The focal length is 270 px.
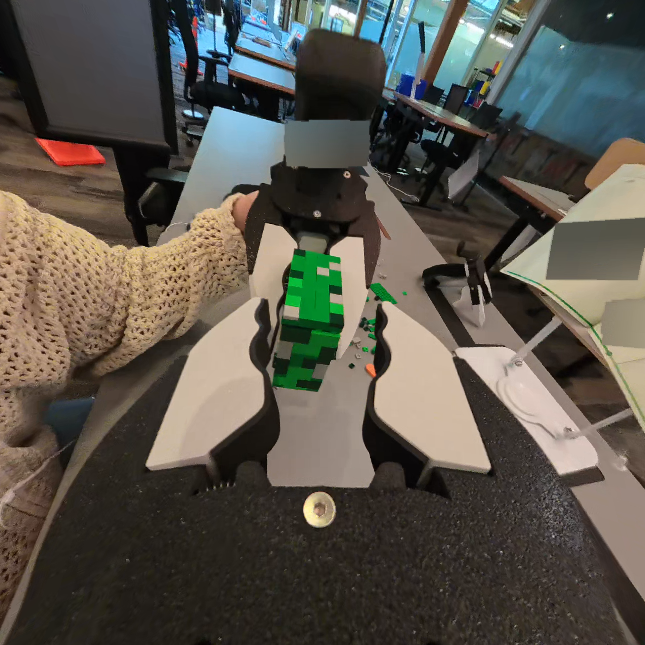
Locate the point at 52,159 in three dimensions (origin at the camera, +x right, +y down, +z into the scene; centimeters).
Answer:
(-187.2, -113.2, 187.9)

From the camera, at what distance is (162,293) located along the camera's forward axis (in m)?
0.293

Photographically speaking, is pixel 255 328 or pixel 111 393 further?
pixel 111 393

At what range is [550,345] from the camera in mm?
1963

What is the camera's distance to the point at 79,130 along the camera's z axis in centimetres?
54.1

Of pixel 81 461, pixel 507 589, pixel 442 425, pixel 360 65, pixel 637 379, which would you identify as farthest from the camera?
pixel 637 379

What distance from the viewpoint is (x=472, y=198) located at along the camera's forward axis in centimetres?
410.0

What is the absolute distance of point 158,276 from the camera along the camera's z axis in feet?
0.968

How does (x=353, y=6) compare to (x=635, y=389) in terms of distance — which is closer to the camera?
(x=635, y=389)

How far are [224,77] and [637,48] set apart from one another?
493.8 centimetres

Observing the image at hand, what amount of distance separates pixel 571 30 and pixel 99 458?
20.374 ft

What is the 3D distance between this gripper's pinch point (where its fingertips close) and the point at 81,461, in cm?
30.3

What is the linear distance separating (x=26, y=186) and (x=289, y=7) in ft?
18.992

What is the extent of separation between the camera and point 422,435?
0.066 meters

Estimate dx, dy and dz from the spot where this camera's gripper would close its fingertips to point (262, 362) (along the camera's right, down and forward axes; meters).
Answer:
(-0.022, 0.024, -0.046)

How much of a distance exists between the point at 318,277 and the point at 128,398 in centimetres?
29.3

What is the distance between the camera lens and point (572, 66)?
354.4 cm

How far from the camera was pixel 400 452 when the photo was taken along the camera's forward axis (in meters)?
0.066

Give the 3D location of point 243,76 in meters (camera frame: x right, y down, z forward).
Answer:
(-0.610, -1.888, 2.079)

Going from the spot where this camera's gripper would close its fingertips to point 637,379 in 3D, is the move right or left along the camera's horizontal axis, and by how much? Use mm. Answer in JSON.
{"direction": "right", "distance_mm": 337}

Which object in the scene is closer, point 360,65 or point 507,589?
point 507,589

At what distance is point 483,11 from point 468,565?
7202 mm

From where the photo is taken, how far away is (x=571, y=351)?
1.975 m

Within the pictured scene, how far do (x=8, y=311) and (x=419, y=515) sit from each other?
328 millimetres

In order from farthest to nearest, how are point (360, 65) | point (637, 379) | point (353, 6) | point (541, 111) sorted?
1. point (353, 6)
2. point (541, 111)
3. point (637, 379)
4. point (360, 65)

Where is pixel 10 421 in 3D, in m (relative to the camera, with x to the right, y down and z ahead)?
(-0.286, 0.091, 0.248)

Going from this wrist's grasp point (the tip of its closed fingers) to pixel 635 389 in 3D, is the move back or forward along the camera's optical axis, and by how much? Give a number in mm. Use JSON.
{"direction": "forward", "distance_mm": 147}
